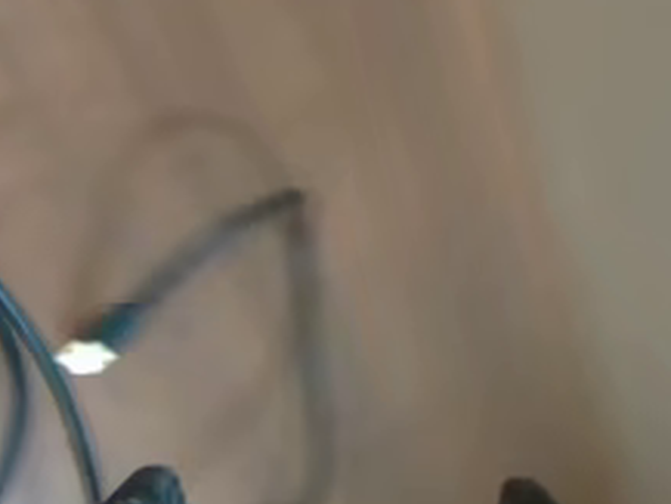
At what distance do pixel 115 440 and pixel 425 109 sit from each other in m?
0.244

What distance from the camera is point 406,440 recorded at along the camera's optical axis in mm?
591

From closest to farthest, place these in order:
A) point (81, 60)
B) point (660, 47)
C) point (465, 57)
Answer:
1. point (81, 60)
2. point (660, 47)
3. point (465, 57)

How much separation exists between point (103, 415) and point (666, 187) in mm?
352

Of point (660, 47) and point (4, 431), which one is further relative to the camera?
point (660, 47)

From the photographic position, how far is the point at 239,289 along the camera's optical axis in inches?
18.42

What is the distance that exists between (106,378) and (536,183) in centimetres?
33.7

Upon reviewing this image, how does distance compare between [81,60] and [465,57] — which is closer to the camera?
[81,60]

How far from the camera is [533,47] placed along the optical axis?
58.2 cm

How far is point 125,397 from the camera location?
0.429 meters

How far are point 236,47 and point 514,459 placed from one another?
37.7 cm

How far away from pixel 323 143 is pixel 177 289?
0.354ft

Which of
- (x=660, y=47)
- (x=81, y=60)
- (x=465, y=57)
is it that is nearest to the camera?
(x=81, y=60)

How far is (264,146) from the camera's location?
18.25 inches

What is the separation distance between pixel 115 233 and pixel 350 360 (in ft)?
0.569

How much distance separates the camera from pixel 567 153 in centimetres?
62.3

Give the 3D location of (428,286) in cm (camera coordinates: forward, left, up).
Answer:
(58.1, -5.3, -1.9)

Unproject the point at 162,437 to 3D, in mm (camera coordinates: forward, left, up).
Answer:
(449, 76, -81)

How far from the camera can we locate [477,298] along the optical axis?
0.623m

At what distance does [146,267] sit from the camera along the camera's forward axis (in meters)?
0.425

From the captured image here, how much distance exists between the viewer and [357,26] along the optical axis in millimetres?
497

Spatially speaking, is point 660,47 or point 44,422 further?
point 660,47

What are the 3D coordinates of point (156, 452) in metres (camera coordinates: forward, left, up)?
(0.448, 0.078, -0.087)
